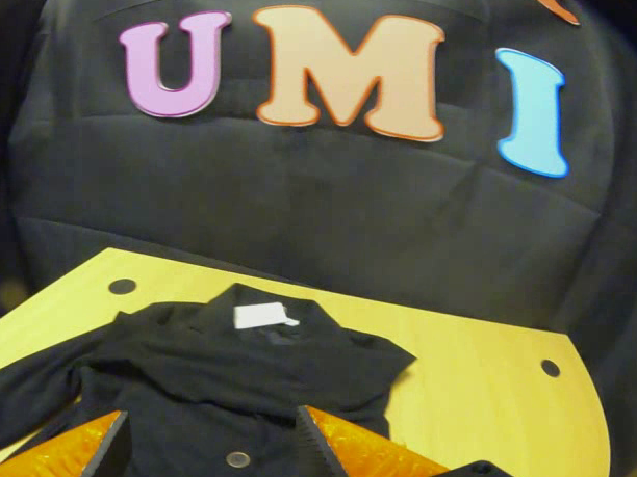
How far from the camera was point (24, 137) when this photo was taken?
0.656 meters

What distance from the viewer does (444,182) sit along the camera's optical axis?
2.060 ft

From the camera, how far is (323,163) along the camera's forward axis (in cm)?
65.5

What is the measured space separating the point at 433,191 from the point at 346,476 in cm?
62.3

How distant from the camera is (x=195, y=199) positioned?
0.711m

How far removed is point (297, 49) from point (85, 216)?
683 millimetres

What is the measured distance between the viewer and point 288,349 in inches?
14.92

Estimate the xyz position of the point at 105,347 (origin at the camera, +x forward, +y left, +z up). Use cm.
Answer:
(31.4, 23.6, -13.7)

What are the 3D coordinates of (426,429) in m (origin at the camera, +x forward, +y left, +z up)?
(0.332, -0.147, -0.235)

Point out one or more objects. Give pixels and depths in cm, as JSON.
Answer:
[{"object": "black button-up garment", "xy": [217, 392], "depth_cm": 28.5}, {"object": "light wooden table", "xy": [486, 403], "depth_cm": 39.0}]

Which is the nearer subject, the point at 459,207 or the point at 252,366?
the point at 252,366

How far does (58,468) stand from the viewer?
57 mm

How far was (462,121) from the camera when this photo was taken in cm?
58.9

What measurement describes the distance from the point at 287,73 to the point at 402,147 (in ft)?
0.847

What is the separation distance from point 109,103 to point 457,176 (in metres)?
0.746

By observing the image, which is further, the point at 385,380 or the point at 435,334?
the point at 435,334

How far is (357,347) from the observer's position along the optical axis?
0.420 meters

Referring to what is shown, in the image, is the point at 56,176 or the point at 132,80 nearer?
the point at 132,80
